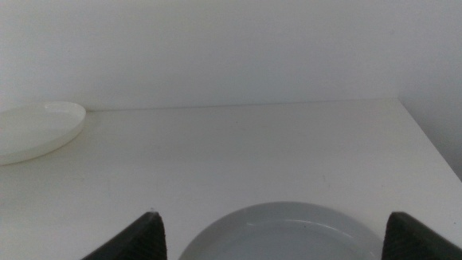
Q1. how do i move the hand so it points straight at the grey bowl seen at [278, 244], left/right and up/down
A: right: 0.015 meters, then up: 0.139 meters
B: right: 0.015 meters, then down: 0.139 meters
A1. B

